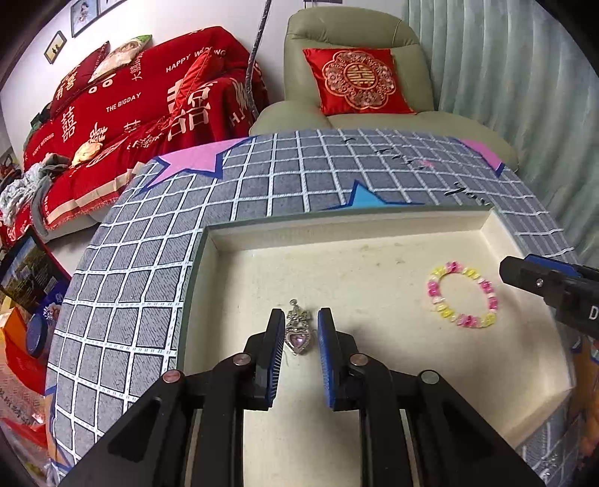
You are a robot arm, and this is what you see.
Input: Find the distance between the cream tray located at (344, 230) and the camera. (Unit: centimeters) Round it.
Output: ~19 cm.
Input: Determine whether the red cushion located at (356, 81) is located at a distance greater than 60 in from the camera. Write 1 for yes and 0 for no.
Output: 0
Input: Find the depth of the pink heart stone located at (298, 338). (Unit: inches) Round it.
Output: ~6 in.
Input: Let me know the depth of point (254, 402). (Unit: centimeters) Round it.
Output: ~6 cm.
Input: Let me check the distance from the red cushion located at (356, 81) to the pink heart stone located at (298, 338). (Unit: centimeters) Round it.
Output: ~98 cm.
